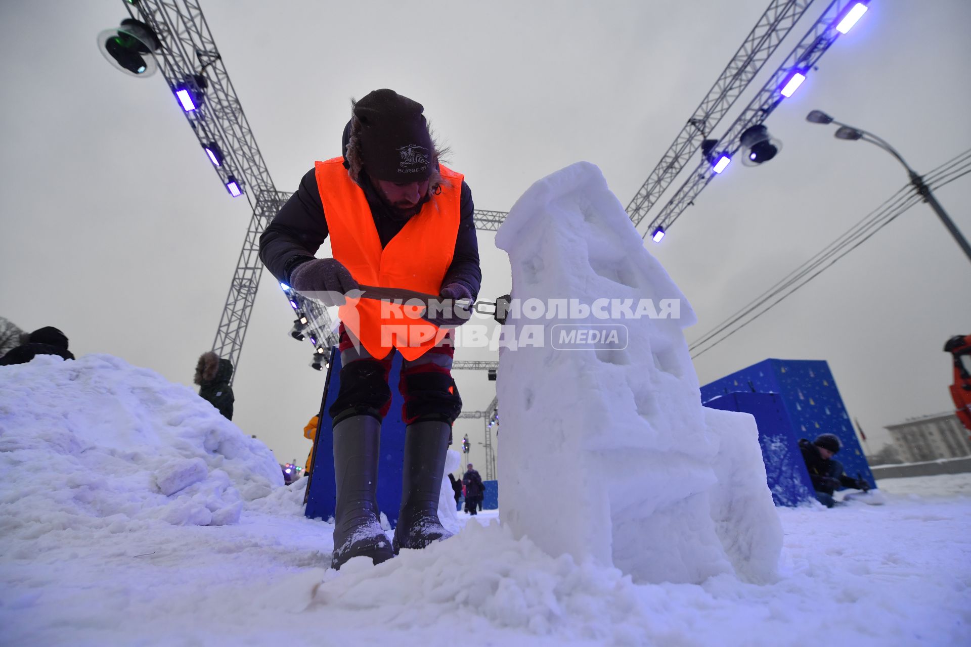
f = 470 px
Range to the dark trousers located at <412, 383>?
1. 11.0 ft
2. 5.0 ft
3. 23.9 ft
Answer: 2
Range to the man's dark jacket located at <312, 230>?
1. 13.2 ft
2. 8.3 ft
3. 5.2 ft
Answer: 3
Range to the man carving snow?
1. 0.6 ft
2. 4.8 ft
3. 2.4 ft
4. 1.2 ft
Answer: 2
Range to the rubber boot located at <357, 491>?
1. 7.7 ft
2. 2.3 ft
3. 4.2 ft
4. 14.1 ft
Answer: 3
